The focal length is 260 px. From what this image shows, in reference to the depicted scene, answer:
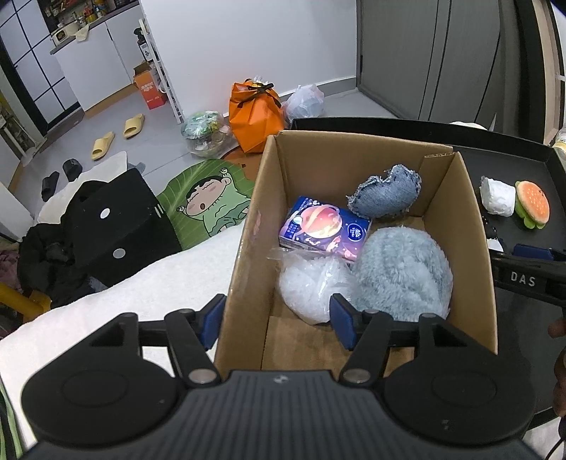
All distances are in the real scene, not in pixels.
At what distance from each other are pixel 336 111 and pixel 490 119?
28.22 inches

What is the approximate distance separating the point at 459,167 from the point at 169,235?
74.0 centimetres

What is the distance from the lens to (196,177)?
974mm

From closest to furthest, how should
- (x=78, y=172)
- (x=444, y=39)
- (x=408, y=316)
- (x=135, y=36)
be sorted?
(x=408, y=316), (x=444, y=39), (x=78, y=172), (x=135, y=36)

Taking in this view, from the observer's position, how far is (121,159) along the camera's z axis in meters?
1.14

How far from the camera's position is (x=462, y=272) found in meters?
0.15

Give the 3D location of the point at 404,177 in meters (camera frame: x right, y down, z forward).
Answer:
(0.097, -0.046, 0.187)

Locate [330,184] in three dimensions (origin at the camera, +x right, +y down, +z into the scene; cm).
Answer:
(4.4, -4.5, 22.7)

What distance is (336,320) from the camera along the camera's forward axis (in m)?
0.12

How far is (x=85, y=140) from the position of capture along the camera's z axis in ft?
4.57

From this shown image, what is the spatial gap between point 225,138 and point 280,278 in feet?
3.03

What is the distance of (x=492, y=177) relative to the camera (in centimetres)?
24.9

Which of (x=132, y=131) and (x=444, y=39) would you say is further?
(x=132, y=131)

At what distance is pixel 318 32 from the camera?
0.91 m

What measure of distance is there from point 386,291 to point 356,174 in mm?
107

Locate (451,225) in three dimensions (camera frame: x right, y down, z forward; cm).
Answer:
(13.2, -0.9, 17.2)

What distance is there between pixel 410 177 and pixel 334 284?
0.11 metres

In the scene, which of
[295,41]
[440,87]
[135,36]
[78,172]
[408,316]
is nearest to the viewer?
[408,316]

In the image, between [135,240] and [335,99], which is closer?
[135,240]

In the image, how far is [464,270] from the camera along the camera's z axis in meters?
0.15

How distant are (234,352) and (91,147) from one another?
1792 millimetres

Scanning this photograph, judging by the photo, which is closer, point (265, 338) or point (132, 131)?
point (265, 338)

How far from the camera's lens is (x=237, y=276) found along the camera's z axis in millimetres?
141
